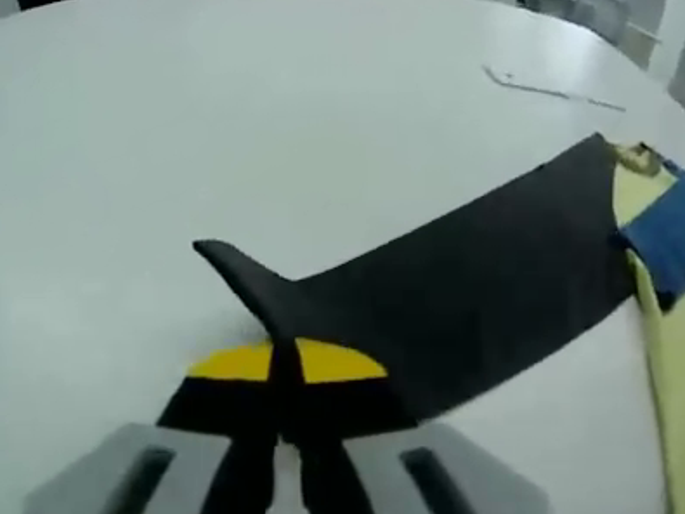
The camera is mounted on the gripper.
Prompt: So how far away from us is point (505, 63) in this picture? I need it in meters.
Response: Along the camera's viewing axis, point (505, 63) is 0.478 m out.

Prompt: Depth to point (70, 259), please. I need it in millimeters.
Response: Point (70, 259) lies at roughly 190 mm from the camera.

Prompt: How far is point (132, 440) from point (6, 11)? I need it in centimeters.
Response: The distance of point (132, 440) from point (6, 11) is about 278.1 cm.

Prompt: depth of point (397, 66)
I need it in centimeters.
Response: In camera coordinates, point (397, 66) has a depth of 40.9 cm.

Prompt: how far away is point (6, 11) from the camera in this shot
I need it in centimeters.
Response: Point (6, 11) sits 115.9 cm from the camera.

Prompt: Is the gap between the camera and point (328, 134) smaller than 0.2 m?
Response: No

